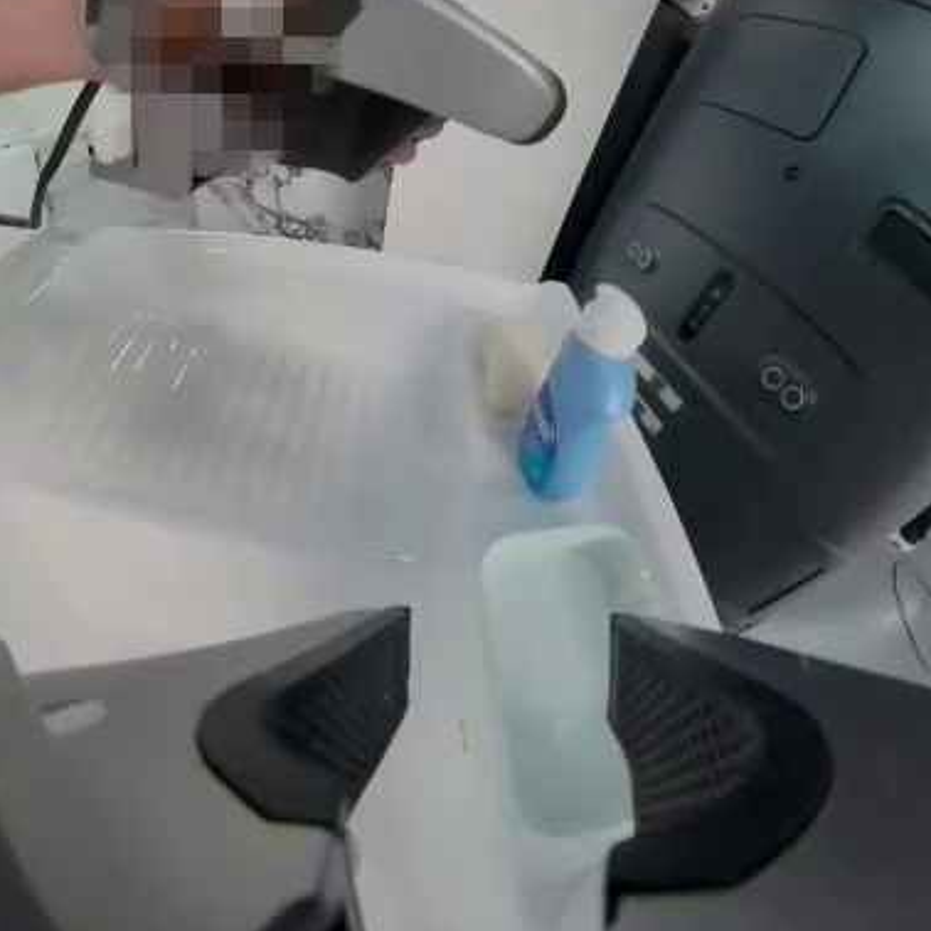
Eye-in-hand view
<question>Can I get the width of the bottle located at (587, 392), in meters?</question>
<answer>0.042 m.</answer>
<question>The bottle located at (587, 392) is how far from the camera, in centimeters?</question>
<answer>16.1 cm.</answer>
